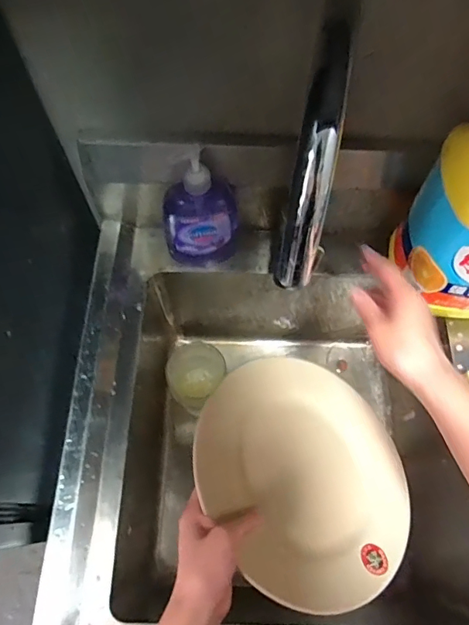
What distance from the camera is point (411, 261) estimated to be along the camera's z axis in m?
0.53

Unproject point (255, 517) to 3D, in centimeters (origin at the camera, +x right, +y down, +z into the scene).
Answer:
(2.1, 20.1, 44.3)

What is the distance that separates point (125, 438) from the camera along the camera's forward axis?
54.9 centimetres

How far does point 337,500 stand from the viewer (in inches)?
19.35

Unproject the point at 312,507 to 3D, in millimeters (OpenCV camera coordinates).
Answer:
(83, 207, 477)

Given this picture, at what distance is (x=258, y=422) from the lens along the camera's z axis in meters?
0.50

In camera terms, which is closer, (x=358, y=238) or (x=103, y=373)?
(x=103, y=373)

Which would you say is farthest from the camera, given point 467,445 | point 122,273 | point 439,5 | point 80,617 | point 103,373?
point 122,273

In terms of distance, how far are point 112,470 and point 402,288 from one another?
38.3 centimetres

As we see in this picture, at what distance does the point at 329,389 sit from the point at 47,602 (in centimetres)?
38.1

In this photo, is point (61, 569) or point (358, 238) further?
point (358, 238)

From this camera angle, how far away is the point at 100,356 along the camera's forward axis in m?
0.57

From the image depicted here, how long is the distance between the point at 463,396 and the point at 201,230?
34.7 cm

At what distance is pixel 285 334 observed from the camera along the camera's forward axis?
0.83 metres

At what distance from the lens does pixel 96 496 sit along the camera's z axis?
0.52m

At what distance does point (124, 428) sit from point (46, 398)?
0.10 metres

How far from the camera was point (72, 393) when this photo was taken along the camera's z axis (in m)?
0.55

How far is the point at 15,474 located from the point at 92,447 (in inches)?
3.68

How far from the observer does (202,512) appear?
1.358 ft

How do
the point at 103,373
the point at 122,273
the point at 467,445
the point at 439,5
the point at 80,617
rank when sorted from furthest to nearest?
the point at 122,273 > the point at 103,373 > the point at 80,617 > the point at 439,5 > the point at 467,445

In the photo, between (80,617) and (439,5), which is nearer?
(439,5)

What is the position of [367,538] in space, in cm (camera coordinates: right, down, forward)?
(14.0, 23.9, 47.6)

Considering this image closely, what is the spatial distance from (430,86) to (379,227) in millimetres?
207
